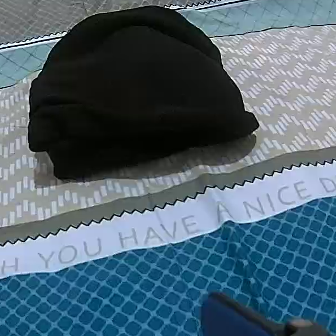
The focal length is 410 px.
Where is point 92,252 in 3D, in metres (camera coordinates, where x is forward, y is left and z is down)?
(0.303, 0.057, 0.065)

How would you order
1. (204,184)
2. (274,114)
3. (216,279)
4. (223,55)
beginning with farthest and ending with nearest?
1. (223,55)
2. (274,114)
3. (204,184)
4. (216,279)

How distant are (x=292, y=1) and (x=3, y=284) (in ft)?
1.900

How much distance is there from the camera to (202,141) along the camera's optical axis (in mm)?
368

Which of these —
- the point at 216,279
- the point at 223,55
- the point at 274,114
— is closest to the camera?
the point at 216,279

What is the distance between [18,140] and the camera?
40.9cm

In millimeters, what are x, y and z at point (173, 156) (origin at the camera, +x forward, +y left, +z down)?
(377, -5, -10)

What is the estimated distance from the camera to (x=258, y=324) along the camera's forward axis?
107mm

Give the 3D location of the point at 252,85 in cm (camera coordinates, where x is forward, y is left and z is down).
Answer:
(45.0, -9.8, -9.2)

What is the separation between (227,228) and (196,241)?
26mm

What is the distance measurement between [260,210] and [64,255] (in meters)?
0.159

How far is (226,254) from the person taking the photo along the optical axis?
0.964 ft

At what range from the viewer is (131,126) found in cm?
33.2

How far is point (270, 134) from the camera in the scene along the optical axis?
15.14 inches

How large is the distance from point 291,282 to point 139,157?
0.566ft

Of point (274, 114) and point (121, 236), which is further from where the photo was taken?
point (274, 114)

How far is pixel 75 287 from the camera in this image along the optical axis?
0.911ft

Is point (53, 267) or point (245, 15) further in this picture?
point (245, 15)

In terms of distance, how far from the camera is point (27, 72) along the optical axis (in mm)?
527

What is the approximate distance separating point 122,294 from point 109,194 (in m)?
0.102

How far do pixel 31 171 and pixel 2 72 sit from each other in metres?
0.221

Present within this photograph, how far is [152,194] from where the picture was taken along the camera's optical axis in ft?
1.136

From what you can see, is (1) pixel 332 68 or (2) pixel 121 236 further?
(1) pixel 332 68
